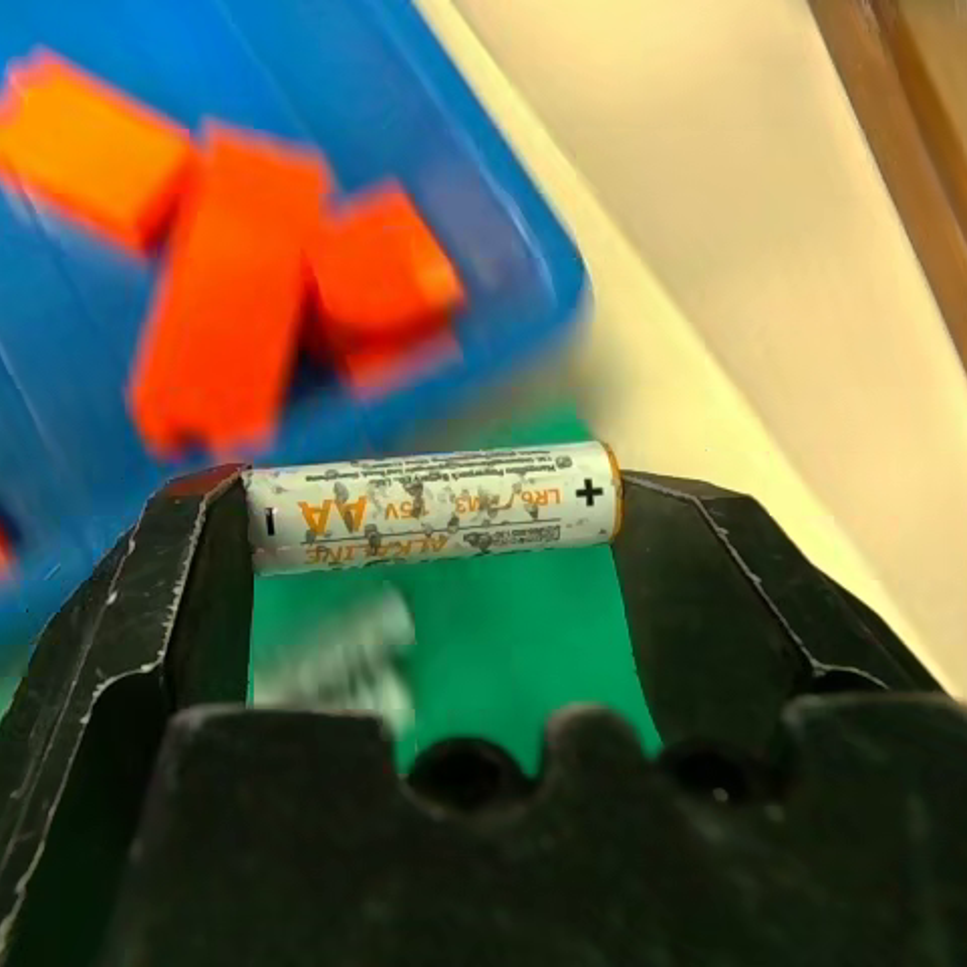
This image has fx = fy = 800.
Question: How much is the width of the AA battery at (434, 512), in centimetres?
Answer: about 1.3cm

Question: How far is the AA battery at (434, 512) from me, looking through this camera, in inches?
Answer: about 3.8in

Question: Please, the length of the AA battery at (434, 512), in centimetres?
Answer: about 4.7cm

